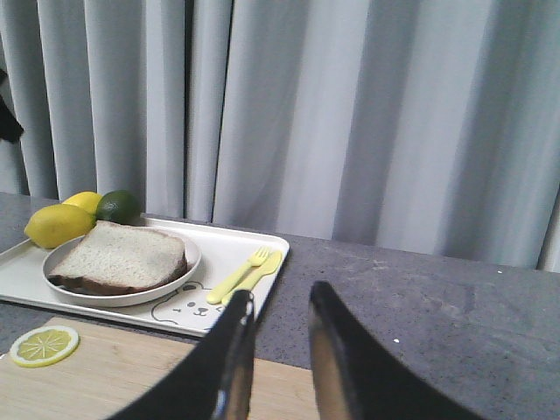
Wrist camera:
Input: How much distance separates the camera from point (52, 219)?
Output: Depth: 24.4 inches.
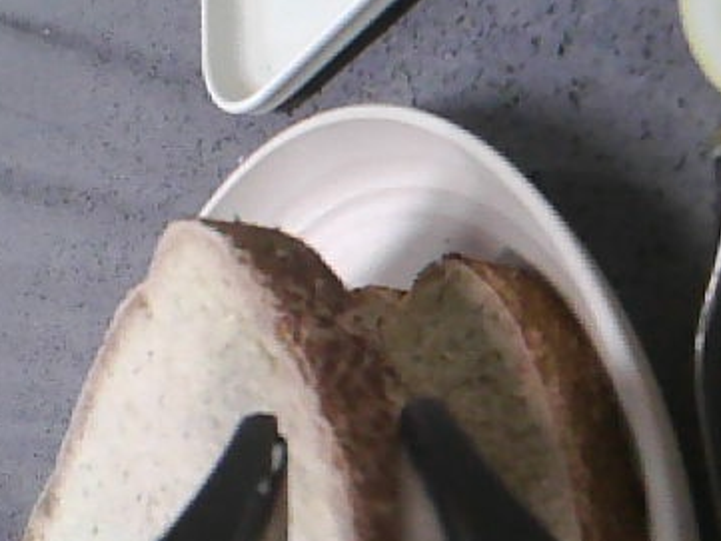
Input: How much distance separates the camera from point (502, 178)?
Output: Depth: 6.6 inches.
